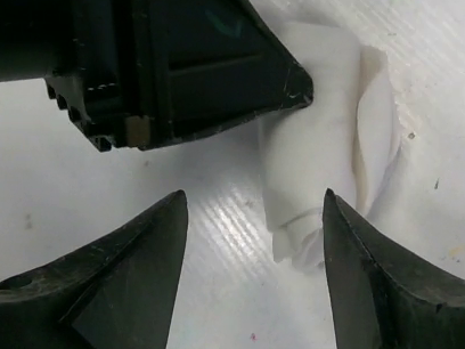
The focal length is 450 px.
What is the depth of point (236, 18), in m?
0.157
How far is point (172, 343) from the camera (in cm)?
23.3
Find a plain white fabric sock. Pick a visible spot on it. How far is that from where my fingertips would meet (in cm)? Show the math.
Where the fingertips would meet: at (253, 205), depth ≈ 14.9 cm
Plain white fabric sock: at (336, 145), depth ≈ 19.1 cm
Forward = object depth - fingertip depth = 19.1 - 14.9 = 4.2 cm
Right of the fingertips ≈ 3.4 cm
Down from the fingertips ≈ -2.0 cm
Total distance = √(forward² + right² + down²) = √(4.2² + 3.4² + (-2.0)²) = 5.8 cm
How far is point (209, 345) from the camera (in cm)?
22.8
